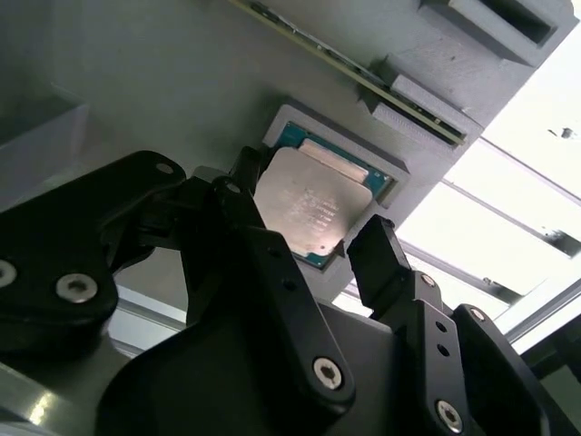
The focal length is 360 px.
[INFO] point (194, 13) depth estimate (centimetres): 12.4
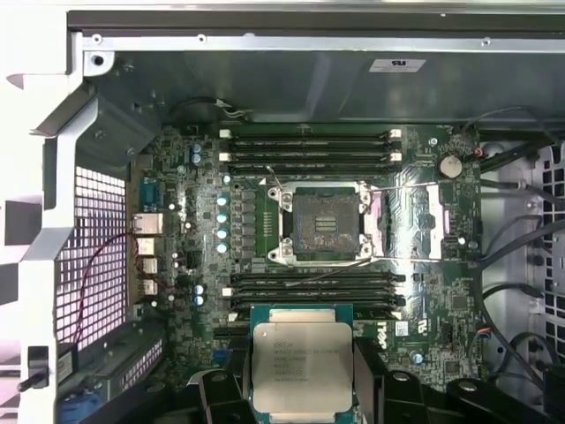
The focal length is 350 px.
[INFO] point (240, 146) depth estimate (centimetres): 31.2
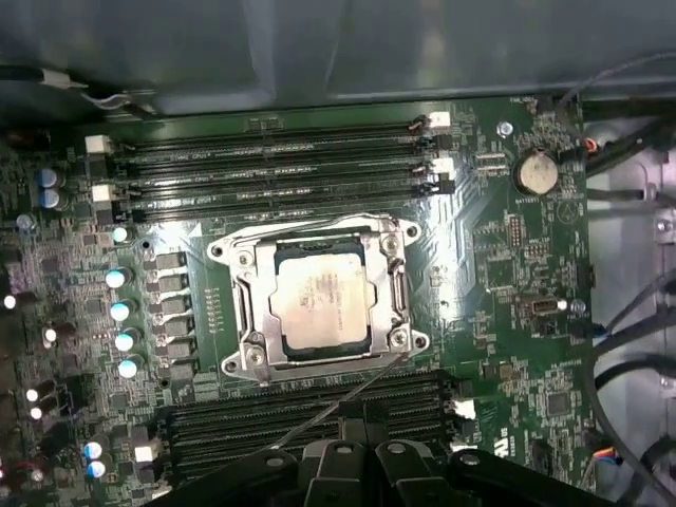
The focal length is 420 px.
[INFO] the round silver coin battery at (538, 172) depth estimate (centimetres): 20.9
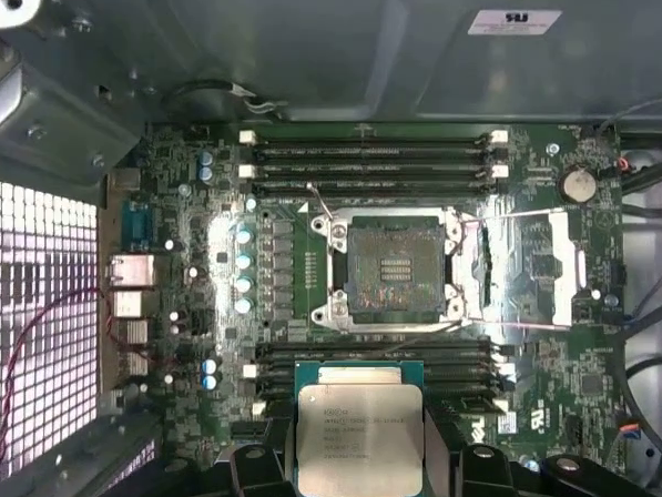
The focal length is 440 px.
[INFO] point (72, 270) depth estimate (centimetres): 21.0
